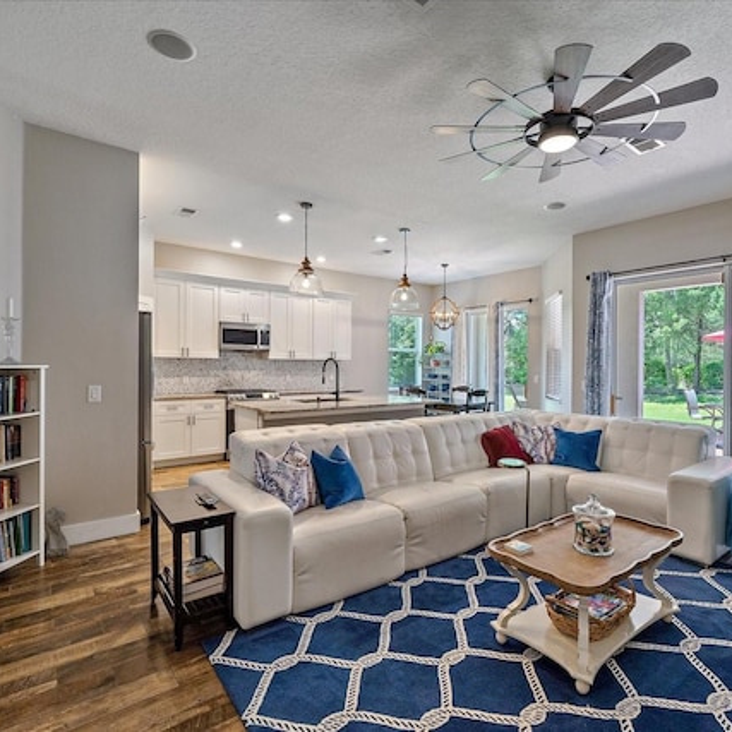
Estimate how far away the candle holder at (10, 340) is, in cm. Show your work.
Edges: (10, 315), (10, 364)
Physical span ≈ 31.4 cm
Span in pixels = 364 − 315 = 49 px
Focal length ≈ 470 px
Distance = focal length × physical span ÷ span in pixels = 470 × 31.4 ÷ 49 = 301.2 cm
